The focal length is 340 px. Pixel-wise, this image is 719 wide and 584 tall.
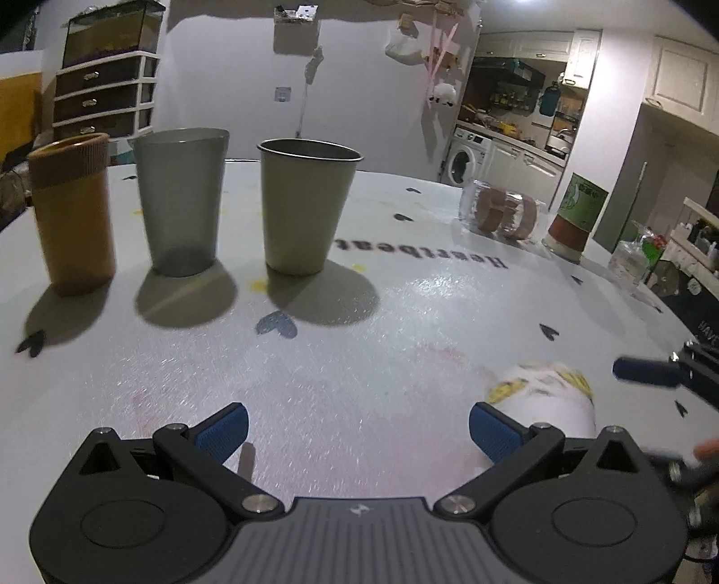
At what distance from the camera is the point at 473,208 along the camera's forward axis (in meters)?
0.452

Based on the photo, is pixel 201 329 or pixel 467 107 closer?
pixel 201 329

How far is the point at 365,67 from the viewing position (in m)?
0.920

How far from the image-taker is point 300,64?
875 mm

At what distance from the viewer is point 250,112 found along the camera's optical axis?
95.6cm

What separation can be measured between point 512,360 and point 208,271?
260 millimetres

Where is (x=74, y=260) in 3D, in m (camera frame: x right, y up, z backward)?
(-0.220, 0.052, -0.186)

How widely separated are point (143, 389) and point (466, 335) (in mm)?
234

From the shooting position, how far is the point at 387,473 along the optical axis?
15.5 cm

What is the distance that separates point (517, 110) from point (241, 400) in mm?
3594

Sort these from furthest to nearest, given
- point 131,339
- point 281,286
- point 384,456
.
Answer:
point 281,286, point 131,339, point 384,456

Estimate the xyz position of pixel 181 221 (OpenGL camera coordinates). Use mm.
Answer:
(-134, 80, -219)

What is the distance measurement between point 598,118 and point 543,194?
69.8cm

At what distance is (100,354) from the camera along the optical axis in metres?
0.167

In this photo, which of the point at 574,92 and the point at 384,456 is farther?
the point at 574,92

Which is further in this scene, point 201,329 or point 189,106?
point 189,106

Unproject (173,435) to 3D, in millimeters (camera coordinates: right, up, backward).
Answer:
(-54, -32, -84)

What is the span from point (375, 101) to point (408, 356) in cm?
115.6

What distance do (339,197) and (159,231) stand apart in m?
0.142

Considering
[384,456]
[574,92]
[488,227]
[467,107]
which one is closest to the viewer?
[384,456]

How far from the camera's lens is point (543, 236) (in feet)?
1.858

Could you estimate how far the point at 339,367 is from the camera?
0.206m

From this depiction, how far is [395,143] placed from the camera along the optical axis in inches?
44.90
